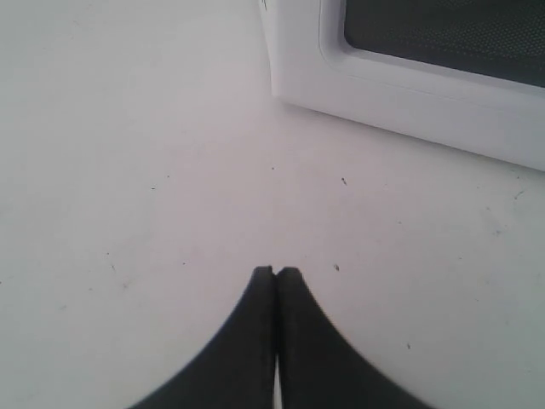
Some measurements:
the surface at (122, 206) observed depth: 29.4 cm
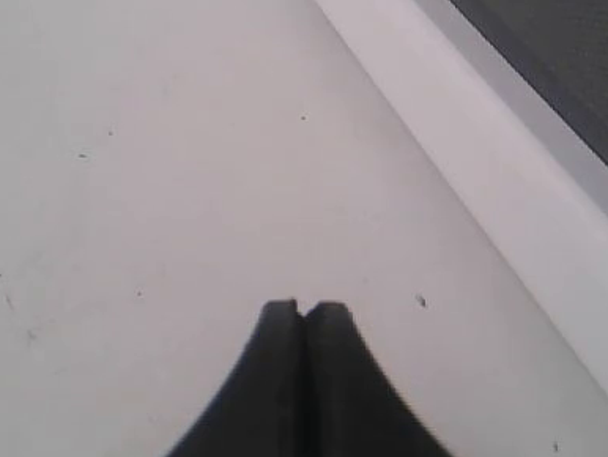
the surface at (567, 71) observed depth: 21.4 cm
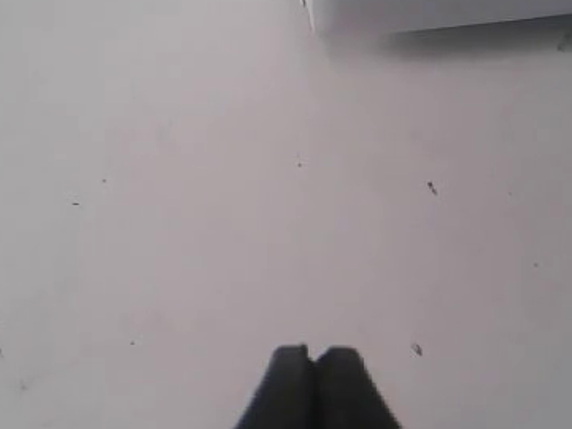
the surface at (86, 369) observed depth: 25.3 cm
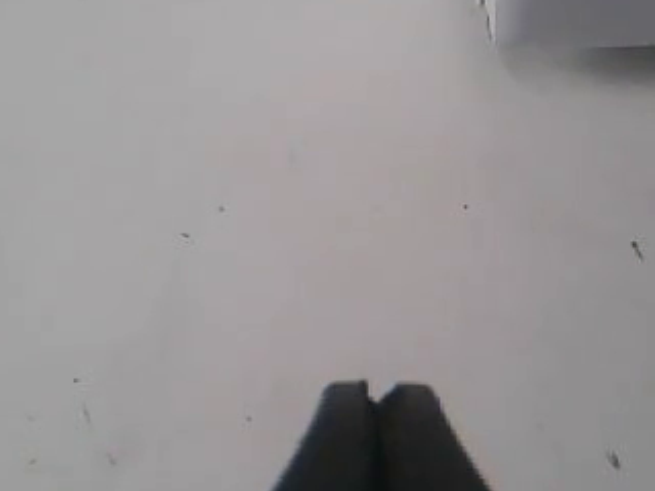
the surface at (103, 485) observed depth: 25.4 cm
